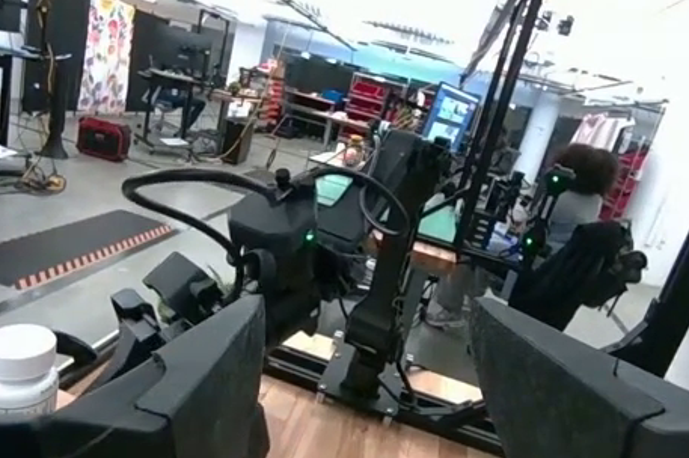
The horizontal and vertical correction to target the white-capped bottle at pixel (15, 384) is 222 millimeters to the left and 149 millimeters down.
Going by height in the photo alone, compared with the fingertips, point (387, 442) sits lower.
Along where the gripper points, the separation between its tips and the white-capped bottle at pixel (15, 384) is 173 millimeters.
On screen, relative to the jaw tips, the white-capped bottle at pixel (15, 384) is lower.
